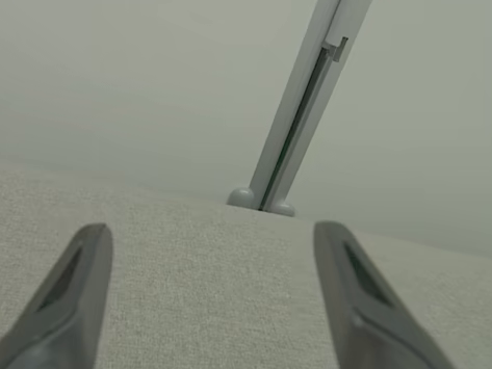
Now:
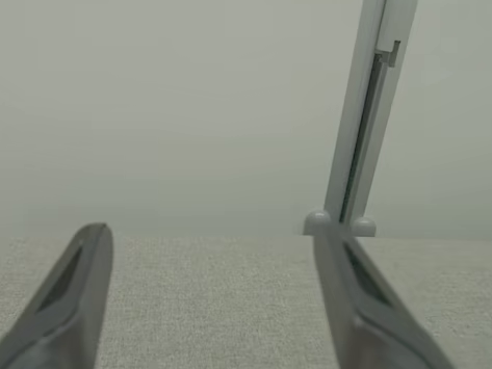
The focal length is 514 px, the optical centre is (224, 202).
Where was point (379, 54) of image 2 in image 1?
[326, 48]
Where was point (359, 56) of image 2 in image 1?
[307, 47]
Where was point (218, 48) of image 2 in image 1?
[173, 8]
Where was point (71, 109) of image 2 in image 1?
[9, 39]
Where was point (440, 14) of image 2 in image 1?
[388, 20]
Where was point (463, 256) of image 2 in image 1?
[368, 245]
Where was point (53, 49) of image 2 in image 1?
out of view
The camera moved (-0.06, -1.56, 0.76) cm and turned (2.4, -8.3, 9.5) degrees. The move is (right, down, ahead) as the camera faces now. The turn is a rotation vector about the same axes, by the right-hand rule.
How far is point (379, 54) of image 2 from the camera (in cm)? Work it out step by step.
Match in image 1: (326, 48)
Lens distortion: small
Corrected for the turn = (326, 48) rotated by (-2.4, 8.3, -9.5) degrees = (378, 45)
Parallax in y = 45 − 54 = -9 px, too small to triangulate
Depth by eye ≈ 69.3 cm
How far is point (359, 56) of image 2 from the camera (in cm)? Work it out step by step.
Match in image 1: (307, 47)
Lens distortion: small
Corrected for the turn = (307, 47) rotated by (-2.4, 8.3, -9.5) degrees = (358, 48)
Parallax in y = 48 − 56 = -8 px, too small to triangulate
Depth by eye ≈ 69.1 cm
